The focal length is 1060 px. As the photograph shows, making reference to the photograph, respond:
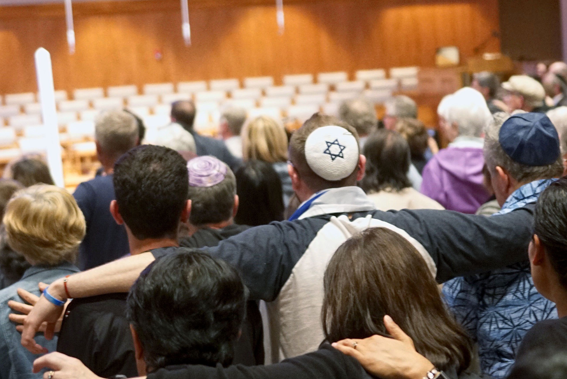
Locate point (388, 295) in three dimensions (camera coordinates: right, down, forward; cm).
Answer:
(20, 20, 200)

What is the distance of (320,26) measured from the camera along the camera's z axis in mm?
19706

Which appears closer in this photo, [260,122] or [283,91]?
[260,122]

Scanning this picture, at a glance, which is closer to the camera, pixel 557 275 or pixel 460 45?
pixel 557 275

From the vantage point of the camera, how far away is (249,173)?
5.39 metres

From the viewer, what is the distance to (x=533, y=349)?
1.74 meters

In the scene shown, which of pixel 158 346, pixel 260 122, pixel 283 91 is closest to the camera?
pixel 158 346

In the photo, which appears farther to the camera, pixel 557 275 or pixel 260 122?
pixel 260 122

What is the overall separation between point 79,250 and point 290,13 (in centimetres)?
1550

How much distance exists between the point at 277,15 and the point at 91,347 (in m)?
16.7

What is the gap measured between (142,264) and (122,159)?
33cm

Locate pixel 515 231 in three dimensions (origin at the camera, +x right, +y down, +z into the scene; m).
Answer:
(0.58, 0.10, 2.61)

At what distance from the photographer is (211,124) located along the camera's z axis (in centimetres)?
1625

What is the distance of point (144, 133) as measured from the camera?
27.6 ft

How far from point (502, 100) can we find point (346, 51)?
12157 mm

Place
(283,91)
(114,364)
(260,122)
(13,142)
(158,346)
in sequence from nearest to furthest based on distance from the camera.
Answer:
1. (158,346)
2. (114,364)
3. (260,122)
4. (13,142)
5. (283,91)

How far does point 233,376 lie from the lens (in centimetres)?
171

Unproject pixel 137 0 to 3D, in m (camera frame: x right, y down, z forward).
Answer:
(-2.55, -3.30, 18.82)

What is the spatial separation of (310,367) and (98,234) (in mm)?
2899

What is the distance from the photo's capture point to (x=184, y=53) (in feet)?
63.4

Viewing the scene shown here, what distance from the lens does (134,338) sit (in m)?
1.83

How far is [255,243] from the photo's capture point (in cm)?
262

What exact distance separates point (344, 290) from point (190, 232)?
1794mm
